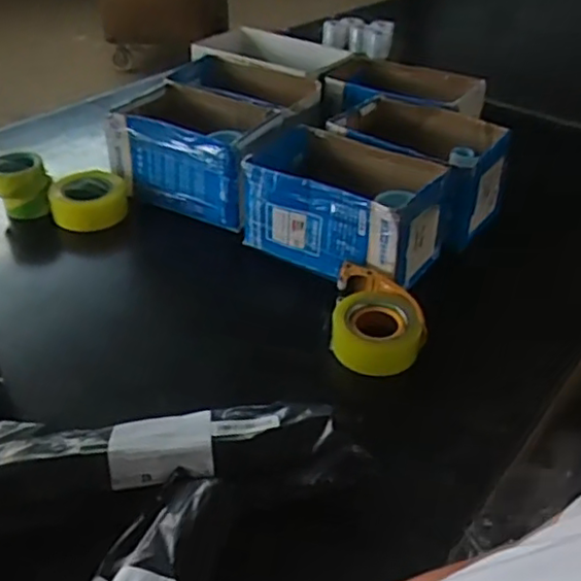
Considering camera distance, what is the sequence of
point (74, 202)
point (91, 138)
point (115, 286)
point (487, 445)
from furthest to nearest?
1. point (91, 138)
2. point (74, 202)
3. point (115, 286)
4. point (487, 445)

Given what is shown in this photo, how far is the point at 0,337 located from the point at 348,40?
59.99 inches

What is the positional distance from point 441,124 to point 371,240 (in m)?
0.372

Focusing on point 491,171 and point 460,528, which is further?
point 491,171

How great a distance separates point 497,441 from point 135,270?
1.988ft

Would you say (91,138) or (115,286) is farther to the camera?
(91,138)

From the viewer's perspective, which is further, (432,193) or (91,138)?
(91,138)

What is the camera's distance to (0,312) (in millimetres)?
929

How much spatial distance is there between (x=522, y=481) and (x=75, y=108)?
1.221 metres

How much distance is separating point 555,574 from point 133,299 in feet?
2.709

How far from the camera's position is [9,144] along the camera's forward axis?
134.9cm

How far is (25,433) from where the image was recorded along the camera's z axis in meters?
0.709

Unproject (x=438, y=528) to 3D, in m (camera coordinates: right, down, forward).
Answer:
(0.150, 0.241, 0.677)

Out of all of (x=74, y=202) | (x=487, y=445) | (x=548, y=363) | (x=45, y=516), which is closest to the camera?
(x=45, y=516)

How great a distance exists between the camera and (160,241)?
1150 mm

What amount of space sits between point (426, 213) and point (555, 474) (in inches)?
15.21

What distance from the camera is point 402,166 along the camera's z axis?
1.063 m

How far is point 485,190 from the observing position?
3.635 ft

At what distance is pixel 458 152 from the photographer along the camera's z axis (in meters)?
1.161

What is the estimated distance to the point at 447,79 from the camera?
1366 millimetres

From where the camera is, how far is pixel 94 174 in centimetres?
118.7

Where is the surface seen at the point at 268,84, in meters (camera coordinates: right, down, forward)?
(-0.047, -0.433, 1.409)

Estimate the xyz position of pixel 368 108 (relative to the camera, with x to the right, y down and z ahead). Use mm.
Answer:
(139, -325, 1195)
